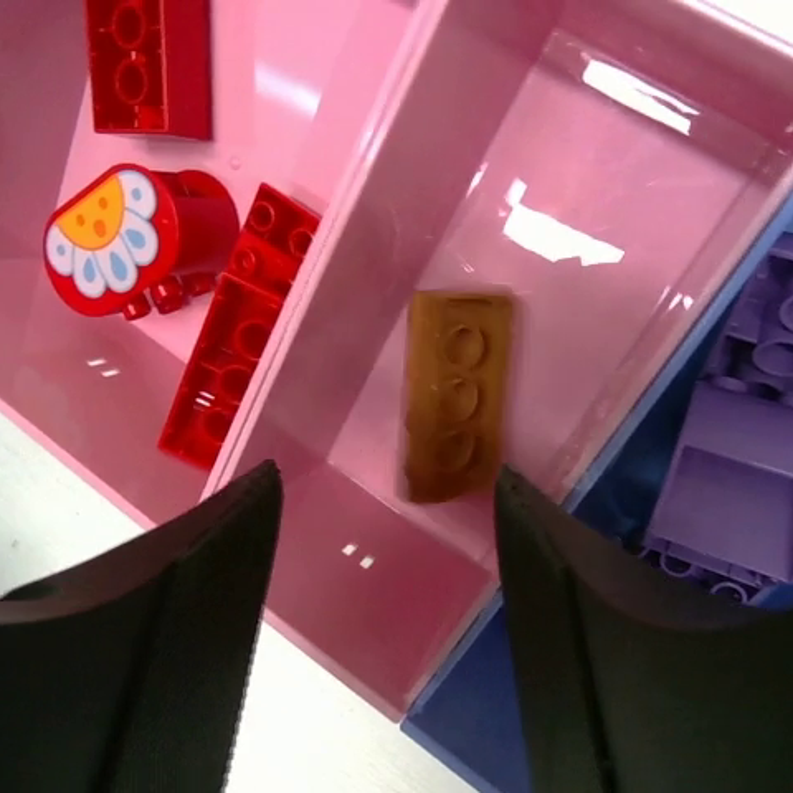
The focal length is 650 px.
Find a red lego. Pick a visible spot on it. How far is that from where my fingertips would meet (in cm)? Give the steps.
Where the fingertips would meet: at (385, 478), depth ≈ 14.9 cm
Red lego: at (151, 45), depth ≈ 20.7 cm
Ahead = object depth - fingertip depth = 20.7 - 14.9 = 5.8 cm
Right of the fingertips ≈ -7.8 cm
Down from the fingertips ≈ -13.3 cm
Total distance = √(ahead² + right² + down²) = √(5.8² + (-7.8)² + (-13.3)²) = 16.5 cm
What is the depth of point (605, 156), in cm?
18.0
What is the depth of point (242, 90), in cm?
21.6
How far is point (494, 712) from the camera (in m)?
0.178
